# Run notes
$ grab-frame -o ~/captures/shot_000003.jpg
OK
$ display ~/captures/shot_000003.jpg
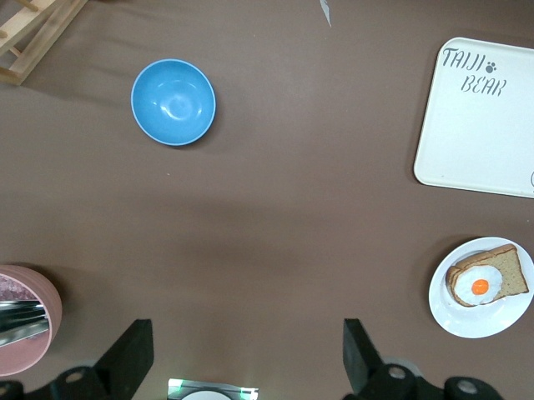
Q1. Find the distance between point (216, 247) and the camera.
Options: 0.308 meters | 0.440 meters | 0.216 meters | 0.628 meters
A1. 0.628 meters

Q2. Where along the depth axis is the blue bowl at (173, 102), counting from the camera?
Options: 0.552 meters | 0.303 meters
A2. 0.552 meters

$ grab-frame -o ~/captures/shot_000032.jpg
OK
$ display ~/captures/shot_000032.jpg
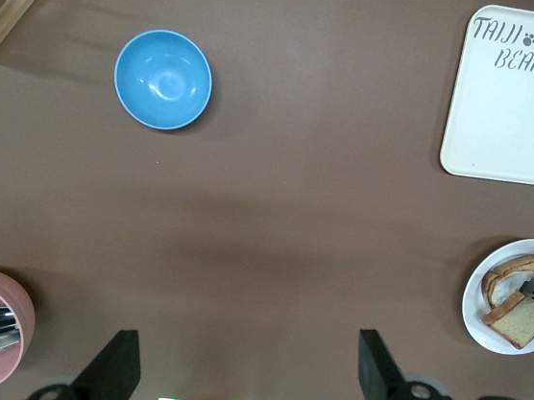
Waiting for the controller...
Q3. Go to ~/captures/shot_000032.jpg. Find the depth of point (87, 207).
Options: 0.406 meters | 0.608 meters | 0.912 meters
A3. 0.608 meters

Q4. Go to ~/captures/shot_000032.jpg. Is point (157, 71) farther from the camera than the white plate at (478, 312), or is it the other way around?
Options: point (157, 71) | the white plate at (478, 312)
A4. the white plate at (478, 312)

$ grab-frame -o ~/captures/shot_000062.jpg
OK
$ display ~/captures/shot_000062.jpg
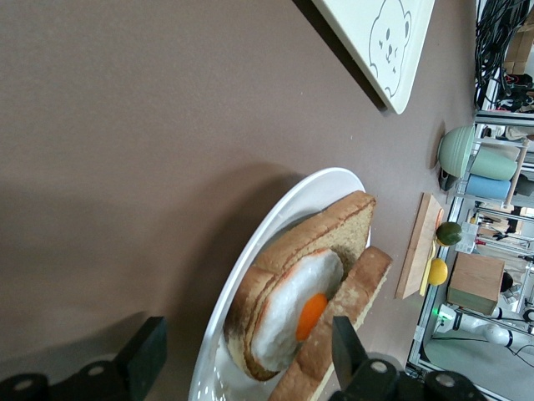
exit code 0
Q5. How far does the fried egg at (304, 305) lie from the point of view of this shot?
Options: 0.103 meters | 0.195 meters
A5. 0.195 meters

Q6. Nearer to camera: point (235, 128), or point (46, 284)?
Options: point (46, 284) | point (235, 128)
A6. point (46, 284)

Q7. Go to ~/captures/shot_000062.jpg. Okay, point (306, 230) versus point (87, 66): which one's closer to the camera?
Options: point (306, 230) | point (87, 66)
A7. point (87, 66)

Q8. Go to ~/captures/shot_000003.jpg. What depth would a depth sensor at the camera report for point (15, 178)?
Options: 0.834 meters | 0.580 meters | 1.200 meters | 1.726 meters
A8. 0.580 meters

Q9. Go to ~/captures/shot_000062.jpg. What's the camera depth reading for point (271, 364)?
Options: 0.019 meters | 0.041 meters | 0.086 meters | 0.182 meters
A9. 0.182 meters

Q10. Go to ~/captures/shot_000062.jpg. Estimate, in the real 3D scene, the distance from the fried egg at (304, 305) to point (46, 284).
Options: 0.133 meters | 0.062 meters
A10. 0.133 meters

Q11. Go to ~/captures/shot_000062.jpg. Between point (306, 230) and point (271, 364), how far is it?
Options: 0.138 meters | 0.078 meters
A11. 0.078 meters

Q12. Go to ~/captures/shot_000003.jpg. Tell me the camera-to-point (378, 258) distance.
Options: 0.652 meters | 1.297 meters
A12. 0.652 meters

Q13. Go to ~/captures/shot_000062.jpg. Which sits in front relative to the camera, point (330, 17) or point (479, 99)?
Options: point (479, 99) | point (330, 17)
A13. point (330, 17)

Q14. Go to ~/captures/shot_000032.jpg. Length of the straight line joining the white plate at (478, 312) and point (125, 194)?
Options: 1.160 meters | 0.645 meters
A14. 0.645 meters

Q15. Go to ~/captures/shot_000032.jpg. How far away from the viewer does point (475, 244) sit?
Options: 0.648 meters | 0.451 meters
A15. 0.648 meters

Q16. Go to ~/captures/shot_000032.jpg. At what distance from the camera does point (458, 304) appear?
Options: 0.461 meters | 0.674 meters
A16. 0.674 meters

